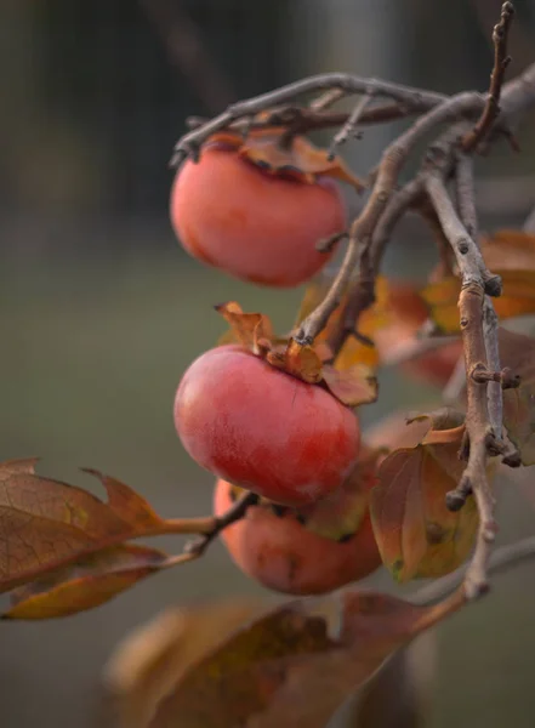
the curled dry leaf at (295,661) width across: 5.3 cm
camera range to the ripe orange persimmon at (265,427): 52.1 cm
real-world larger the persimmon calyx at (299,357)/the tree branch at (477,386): The tree branch
